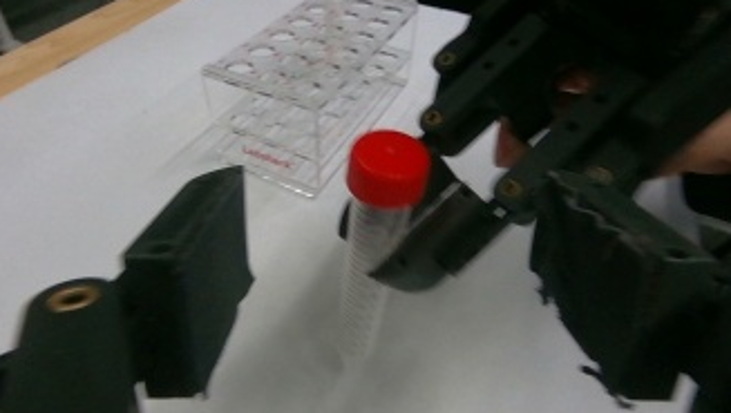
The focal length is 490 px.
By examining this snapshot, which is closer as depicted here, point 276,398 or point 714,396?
point 714,396

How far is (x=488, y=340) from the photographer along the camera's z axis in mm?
252

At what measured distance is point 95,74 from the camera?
0.40 meters

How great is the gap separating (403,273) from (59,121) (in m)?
0.33

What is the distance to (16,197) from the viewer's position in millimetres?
299

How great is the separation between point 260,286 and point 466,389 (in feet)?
0.39

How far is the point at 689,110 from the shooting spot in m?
0.12

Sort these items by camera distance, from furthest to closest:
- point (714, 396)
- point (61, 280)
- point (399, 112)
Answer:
point (399, 112) > point (61, 280) > point (714, 396)

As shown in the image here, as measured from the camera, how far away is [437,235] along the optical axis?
14.0 cm

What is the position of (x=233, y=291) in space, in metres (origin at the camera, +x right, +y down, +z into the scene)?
(-0.026, 0.017, 0.095)

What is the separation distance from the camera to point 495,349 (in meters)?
0.25

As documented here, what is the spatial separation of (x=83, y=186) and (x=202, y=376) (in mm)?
280

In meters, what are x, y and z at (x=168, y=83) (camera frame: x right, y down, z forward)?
(-0.165, -0.103, 0.396)

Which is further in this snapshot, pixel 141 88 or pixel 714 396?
pixel 141 88

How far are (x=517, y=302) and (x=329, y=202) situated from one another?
0.13m

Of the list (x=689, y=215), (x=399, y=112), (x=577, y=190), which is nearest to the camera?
(x=577, y=190)

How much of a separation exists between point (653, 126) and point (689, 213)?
0.25 meters

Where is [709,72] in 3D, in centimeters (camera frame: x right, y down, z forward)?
(8.3, -3.3, 11.9)

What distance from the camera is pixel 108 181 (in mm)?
313

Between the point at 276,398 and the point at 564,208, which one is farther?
the point at 276,398

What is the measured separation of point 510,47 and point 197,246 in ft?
0.40

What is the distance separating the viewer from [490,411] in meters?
0.23

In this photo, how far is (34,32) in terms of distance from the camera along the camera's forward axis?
64.10 inches
